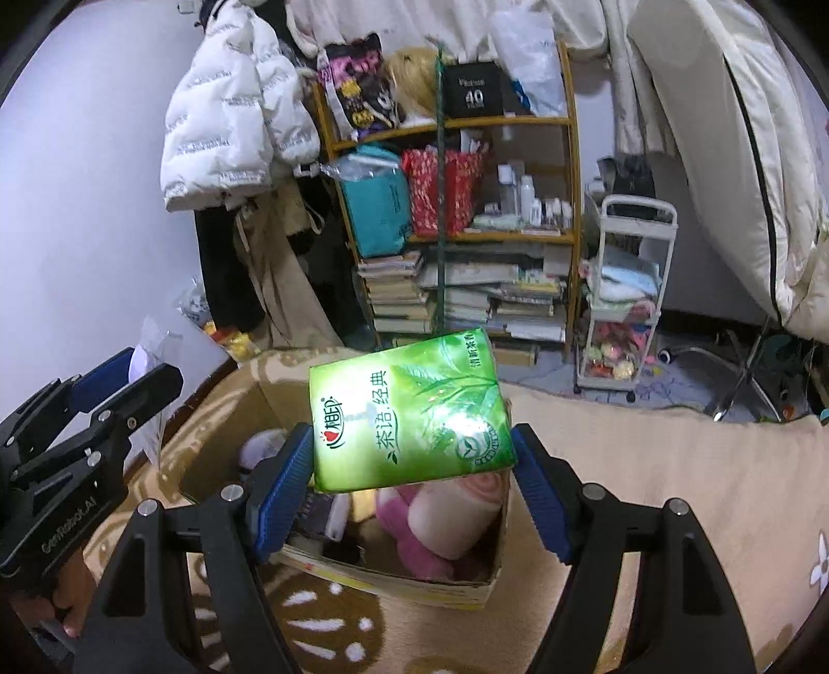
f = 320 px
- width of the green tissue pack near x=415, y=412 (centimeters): 4.8
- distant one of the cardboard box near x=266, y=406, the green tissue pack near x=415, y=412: cardboard box
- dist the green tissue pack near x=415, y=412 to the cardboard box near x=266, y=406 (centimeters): 25.2
